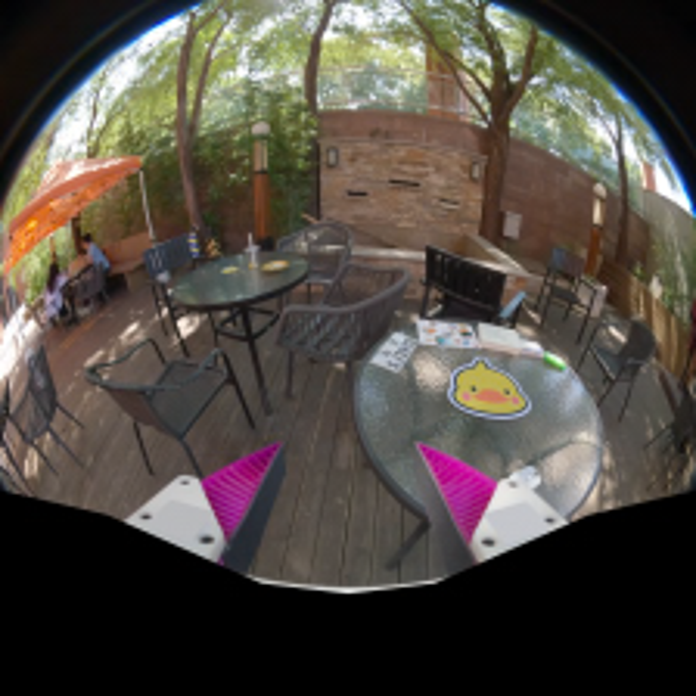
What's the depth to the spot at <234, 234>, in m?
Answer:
4.010 m.
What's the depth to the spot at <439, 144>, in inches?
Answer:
124.2 in or so.
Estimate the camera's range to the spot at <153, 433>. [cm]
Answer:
Depth: 127.5 cm.
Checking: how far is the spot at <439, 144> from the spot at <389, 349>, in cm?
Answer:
Somewhere around 415.4 cm.
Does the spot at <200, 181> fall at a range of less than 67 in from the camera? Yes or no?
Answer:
no
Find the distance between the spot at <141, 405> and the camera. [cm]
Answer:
The spot at <141, 405> sits about 70.5 cm away.
